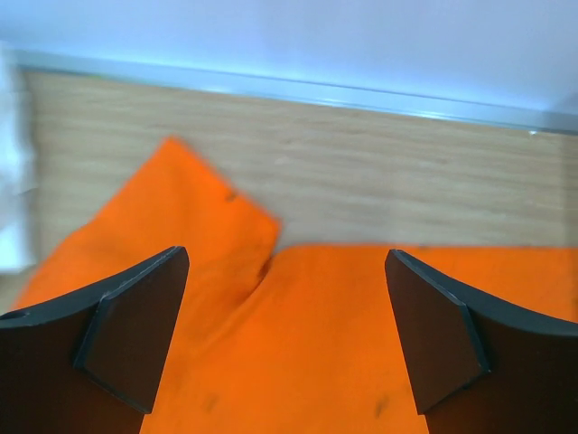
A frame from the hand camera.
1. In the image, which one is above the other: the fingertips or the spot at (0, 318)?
The fingertips
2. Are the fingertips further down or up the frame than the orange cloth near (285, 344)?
Up
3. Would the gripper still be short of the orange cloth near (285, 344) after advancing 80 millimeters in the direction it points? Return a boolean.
False
